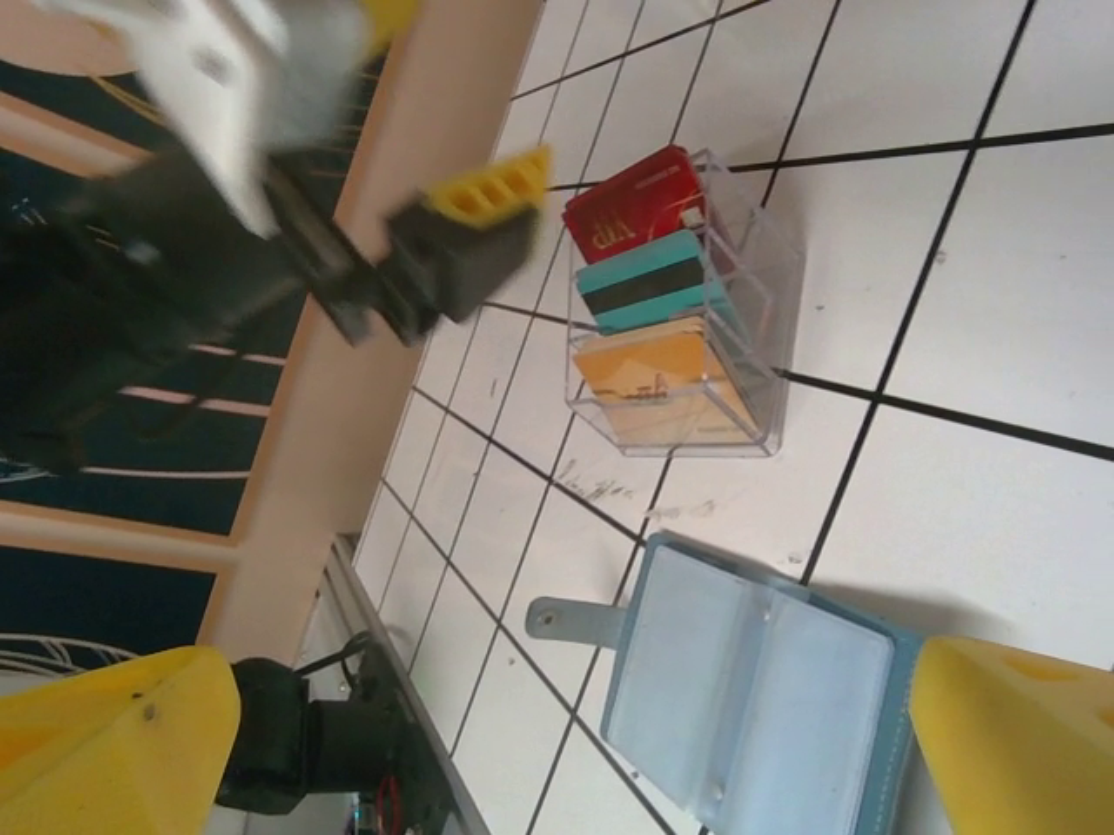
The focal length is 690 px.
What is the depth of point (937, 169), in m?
0.26
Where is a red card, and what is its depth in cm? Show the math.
Pixel: (651, 200)
Edges: (620, 173), (648, 238)
Size in pixels = √((648 − 620)² + (238 − 173)²) = 71 px
Actual size ≈ 3.2 cm
Distance from the camera = focal length × actual size ÷ size in pixels = 690 × 3.2 ÷ 71 = 31.1 cm
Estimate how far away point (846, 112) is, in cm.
30.8
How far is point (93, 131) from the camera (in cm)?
59.3
